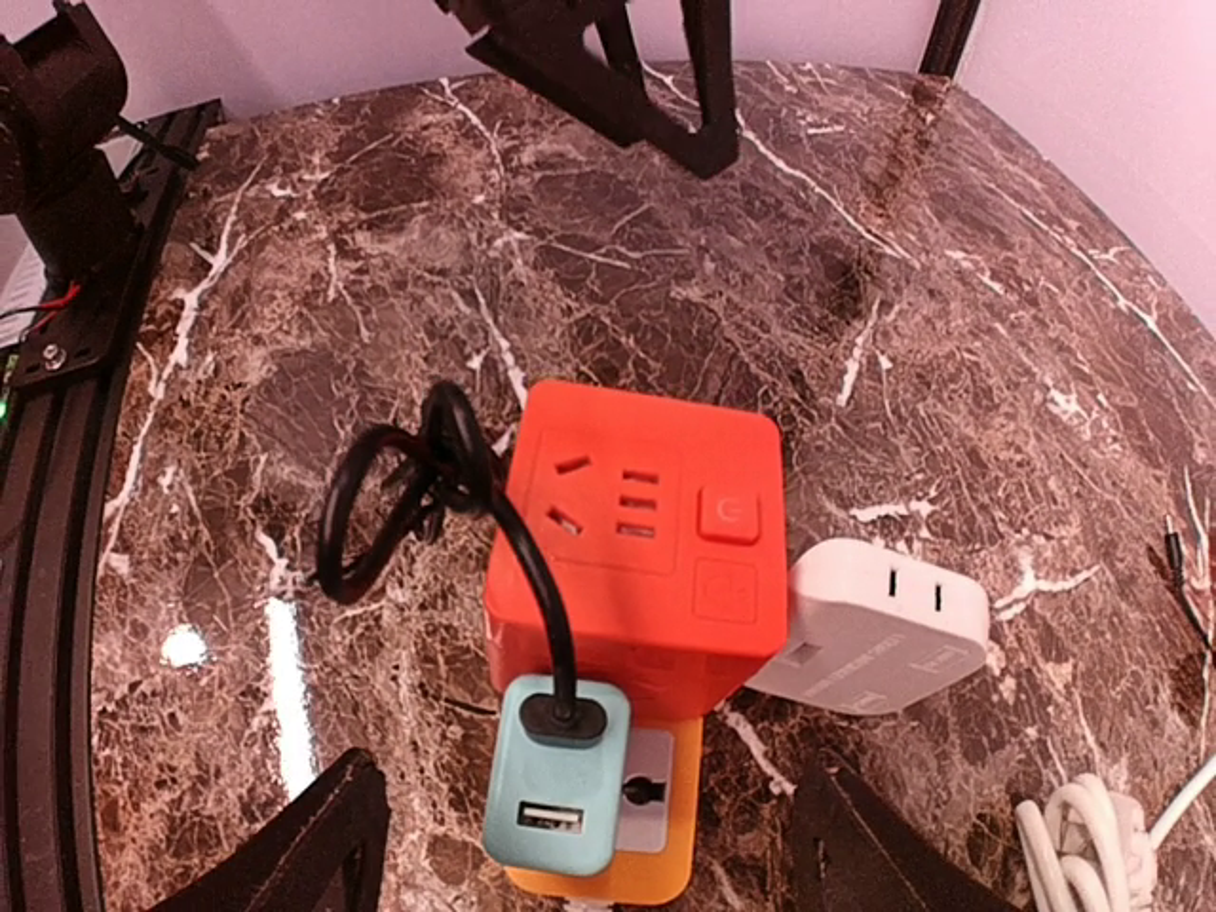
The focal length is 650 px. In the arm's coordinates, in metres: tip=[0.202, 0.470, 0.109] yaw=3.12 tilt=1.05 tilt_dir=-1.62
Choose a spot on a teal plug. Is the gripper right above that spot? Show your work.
Teal plug: pixel (553, 776)
Going straight down, the gripper lands at: (586, 799)
Offset right in the image ≈ -0.006 m
Offset up in the image ≈ 0.005 m
Image right, in the arm's axes = (cos(yaw), sin(yaw)) = (cos(3.12), sin(3.12)) = (-1.000, 0.022)
Image up, in the arm's axes = (-sin(yaw), cos(yaw)) = (-0.022, -1.000)
Move = offset right × image right + offset up × image up = -0.006 × (-1.000, 0.022) + 0.005 × (-0.022, -1.000) = (0.006, -0.005) m
New position = tip + move = (0.202, 0.470) + (0.006, -0.005) = (0.208, 0.465) m
Length of the move = √(0.006² + (-0.005)²) = 0.008 m
Lined up (within 0.02 m)? 0.008 < 0.02, so yes
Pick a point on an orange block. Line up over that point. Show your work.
Orange block: pixel (646, 869)
Going straight down, the gripper lands at: (586, 799)
Offset right in the image ≈ 0.017 m
Offset up in the image ≈ -0.015 m
Image right, in the arm's axes = (cos(yaw), sin(yaw)) = (cos(3.12), sin(3.12)) = (-1.000, 0.022)
Image up, in the arm's axes = (-sin(yaw), cos(yaw)) = (-0.022, -1.000)
Move = offset right × image right + offset up × image up = 0.017 × (-1.000, 0.022) + (-0.015) × (-0.022, -1.000) = (-0.017, 0.015) m
New position = tip + move = (0.202, 0.470) + (-0.017, 0.015) = (0.185, 0.485) m
Length of the move = √((-0.017)² + 0.015²) = 0.023 m
Lined up already (within 0.02 m)? 0.023 ≥ 0.02, so no
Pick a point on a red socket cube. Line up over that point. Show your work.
Red socket cube: pixel (637, 542)
Going straight down, the gripper lands at: (586, 799)
Offset right in the image ≈ 0.009 m
Offset up in the image ≈ 0.048 m
Image right, in the arm's axes = (cos(yaw), sin(yaw)) = (cos(3.12), sin(3.12)) = (-1.000, 0.022)
Image up, in the arm's axes = (-sin(yaw), cos(yaw)) = (-0.022, -1.000)
Move = offset right × image right + offset up × image up = 0.009 × (-1.000, 0.022) + 0.048 × (-0.022, -1.000) = (-0.010, -0.048) m
New position = tip + move = (0.202, 0.470) + (-0.010, -0.048) = (0.192, 0.422) m
Length of the move = √((-0.010)² + (-0.048)²) = 0.049 m
Lined up already (within 0.02 m)? 0.049 ≥ 0.02, so no
